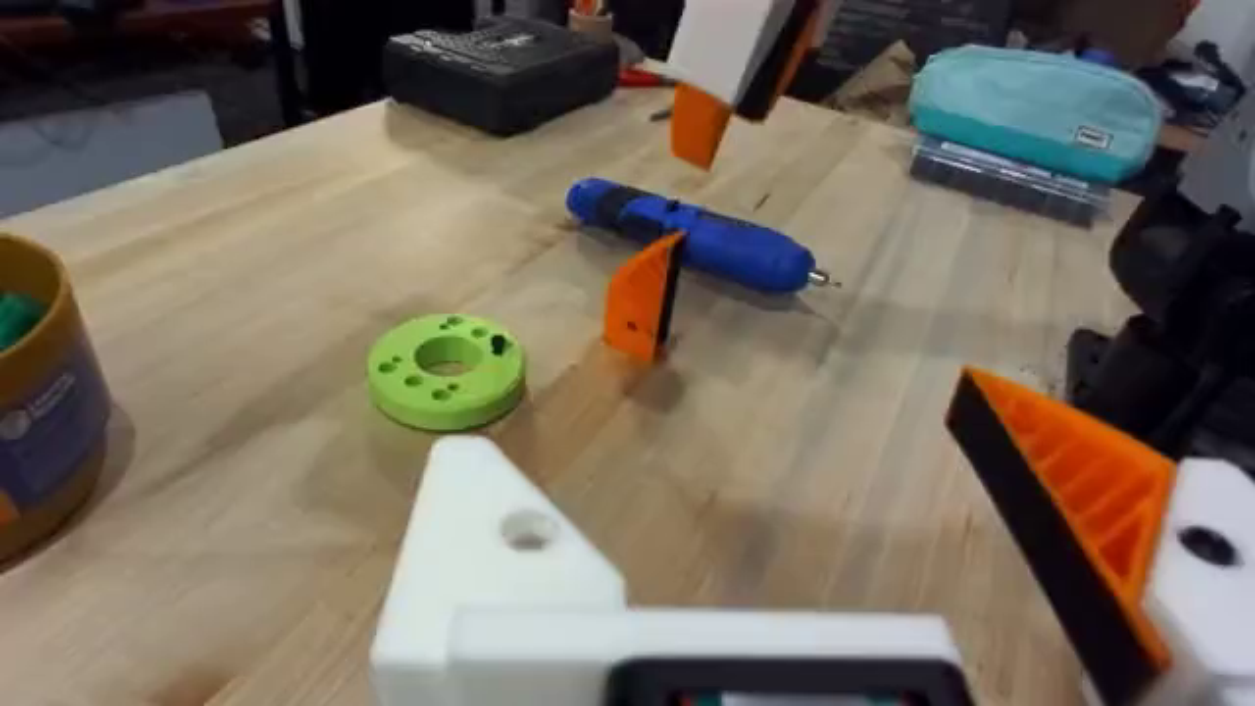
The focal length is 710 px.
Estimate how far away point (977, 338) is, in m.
0.530
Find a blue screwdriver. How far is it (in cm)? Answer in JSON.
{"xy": [748, 253], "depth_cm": 52.2}
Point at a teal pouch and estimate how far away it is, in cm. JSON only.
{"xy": [1044, 108], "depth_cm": 73.0}
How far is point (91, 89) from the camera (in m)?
1.270
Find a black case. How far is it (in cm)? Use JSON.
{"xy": [506, 75], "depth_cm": 69.6}
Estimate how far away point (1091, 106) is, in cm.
71.8
